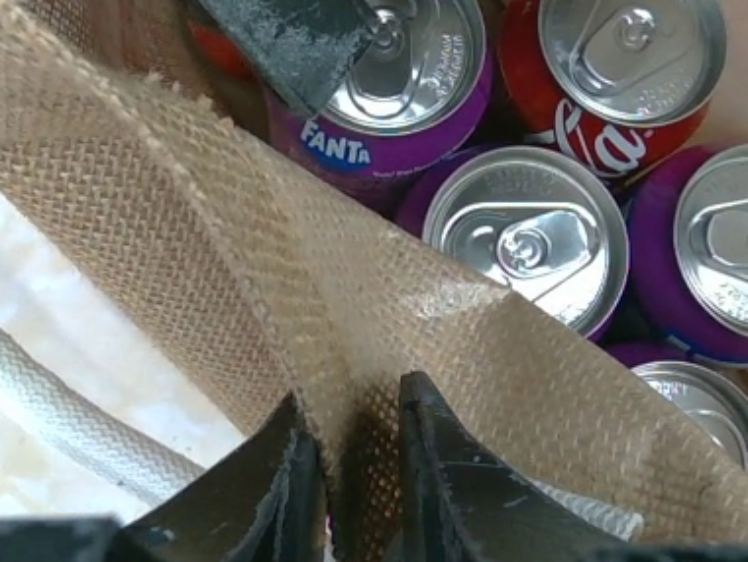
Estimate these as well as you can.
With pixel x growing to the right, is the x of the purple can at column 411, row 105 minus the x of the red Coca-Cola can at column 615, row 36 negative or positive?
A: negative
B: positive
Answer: A: negative
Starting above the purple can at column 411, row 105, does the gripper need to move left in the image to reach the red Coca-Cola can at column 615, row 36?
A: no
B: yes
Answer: A: no
